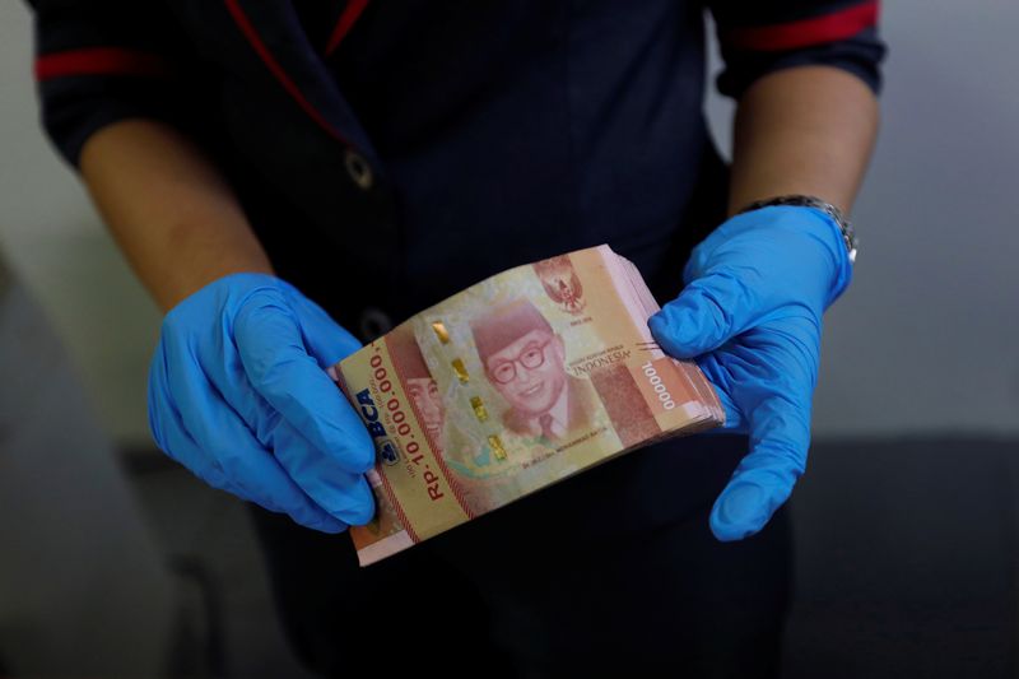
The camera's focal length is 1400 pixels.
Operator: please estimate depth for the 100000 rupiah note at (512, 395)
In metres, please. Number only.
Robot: 0.484
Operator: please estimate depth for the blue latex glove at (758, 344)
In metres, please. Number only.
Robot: 0.518
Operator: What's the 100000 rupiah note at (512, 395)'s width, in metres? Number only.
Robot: 0.072
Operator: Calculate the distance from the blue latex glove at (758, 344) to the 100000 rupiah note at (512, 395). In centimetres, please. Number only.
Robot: 9.9
